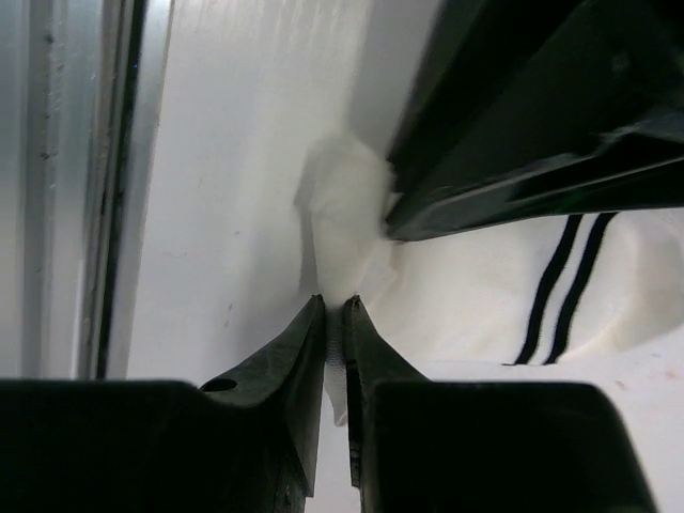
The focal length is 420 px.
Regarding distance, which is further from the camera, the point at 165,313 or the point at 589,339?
the point at 589,339

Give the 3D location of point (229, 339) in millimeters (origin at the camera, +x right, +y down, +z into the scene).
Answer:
(-47, 33, 162)

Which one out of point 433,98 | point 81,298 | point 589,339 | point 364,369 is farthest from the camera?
point 589,339

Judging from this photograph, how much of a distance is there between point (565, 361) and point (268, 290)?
140 mm

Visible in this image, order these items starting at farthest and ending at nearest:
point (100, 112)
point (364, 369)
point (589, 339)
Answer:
point (589, 339) → point (100, 112) → point (364, 369)

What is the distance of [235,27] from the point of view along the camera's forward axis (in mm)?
123

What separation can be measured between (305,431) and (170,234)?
0.083 m

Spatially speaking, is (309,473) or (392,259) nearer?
(309,473)

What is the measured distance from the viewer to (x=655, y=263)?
18.0 cm

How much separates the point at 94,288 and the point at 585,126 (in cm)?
15.4

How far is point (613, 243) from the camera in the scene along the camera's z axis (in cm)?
17.1

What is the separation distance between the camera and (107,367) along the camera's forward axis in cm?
16.0

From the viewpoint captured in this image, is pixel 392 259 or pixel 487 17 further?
pixel 392 259

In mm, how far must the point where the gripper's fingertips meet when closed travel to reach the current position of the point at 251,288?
32

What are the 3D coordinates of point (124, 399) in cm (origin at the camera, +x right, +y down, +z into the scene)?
(-1.8, 1.2, 3.3)

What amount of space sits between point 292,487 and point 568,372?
0.162m

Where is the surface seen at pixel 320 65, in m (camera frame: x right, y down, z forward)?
(-0.010, -0.059, 0.130)

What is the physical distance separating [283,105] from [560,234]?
117mm

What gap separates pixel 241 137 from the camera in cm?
13.5

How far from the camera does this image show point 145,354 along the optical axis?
0.523 ft

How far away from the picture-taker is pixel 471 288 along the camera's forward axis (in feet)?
0.554

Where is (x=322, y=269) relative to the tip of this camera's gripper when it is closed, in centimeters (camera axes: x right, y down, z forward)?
(-0.5, -1.3, 0.5)

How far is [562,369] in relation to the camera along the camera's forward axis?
0.195m

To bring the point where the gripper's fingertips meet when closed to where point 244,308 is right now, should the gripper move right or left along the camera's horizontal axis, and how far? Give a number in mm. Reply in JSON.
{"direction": "left", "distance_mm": 35}

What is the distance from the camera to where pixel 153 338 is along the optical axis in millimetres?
157

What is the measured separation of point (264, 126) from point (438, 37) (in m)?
0.060

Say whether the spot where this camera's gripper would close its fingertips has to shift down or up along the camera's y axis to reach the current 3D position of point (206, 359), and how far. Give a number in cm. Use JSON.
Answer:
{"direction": "down", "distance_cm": 2.3}
